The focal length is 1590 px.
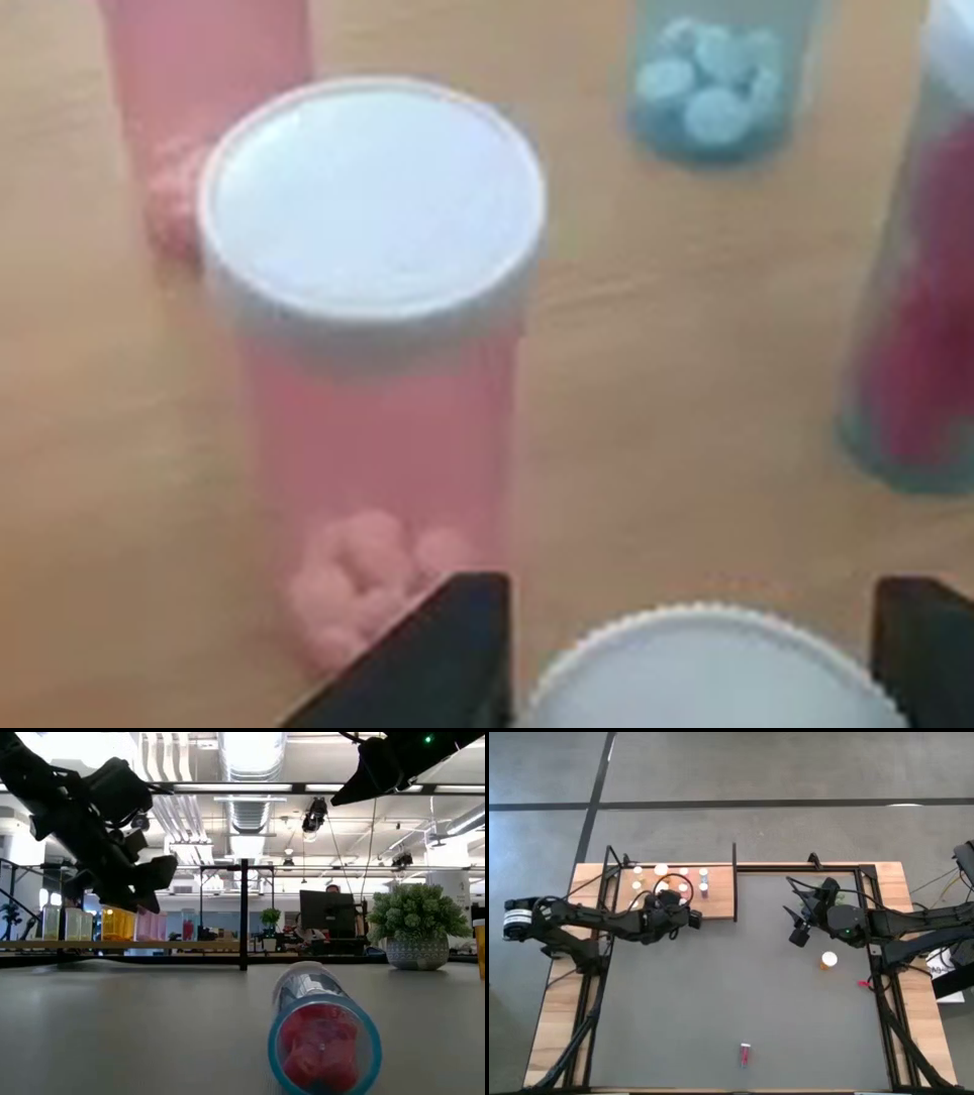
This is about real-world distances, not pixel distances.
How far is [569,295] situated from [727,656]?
0.107 metres

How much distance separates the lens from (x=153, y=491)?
17.6 centimetres

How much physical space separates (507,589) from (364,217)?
0.100 ft

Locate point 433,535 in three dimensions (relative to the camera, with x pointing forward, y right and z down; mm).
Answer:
(146, -5, 16)

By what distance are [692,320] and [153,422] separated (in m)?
0.065

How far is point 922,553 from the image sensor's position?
17.3 cm

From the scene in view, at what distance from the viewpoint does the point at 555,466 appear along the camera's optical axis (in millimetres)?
179

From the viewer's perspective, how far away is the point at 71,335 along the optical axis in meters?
0.190

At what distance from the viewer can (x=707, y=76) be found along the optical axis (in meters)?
0.203

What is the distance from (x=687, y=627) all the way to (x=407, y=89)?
2.10 inches

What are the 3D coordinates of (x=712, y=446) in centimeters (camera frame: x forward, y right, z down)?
(18.1, 2.6, 1.0)

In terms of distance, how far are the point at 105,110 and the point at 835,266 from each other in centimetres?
9.9

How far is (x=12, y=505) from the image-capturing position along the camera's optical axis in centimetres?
17.5

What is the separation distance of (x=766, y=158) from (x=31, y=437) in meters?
0.100

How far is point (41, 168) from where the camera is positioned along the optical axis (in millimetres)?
207

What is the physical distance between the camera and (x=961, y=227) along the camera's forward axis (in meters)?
0.148

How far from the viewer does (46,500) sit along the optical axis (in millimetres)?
175

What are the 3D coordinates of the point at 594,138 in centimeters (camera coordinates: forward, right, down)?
(21.3, 1.5, -3.0)
